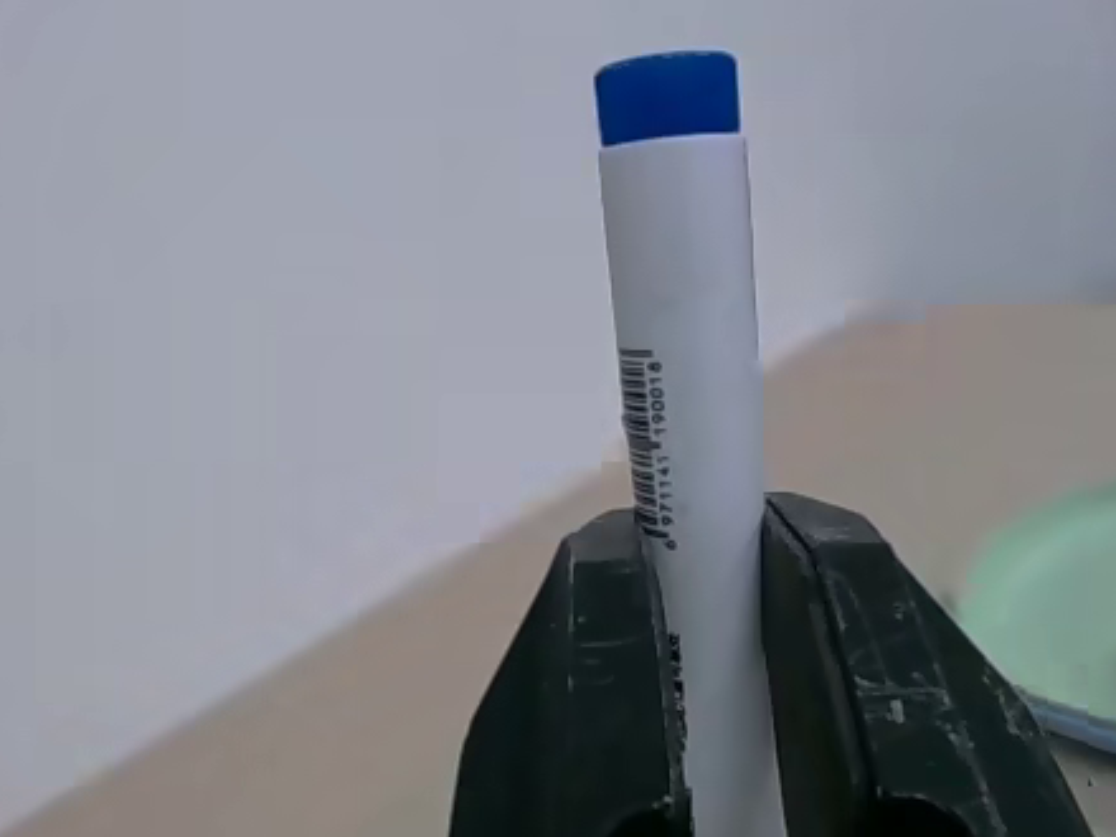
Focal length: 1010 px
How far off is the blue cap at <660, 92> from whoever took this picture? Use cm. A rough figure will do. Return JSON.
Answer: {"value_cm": 9}
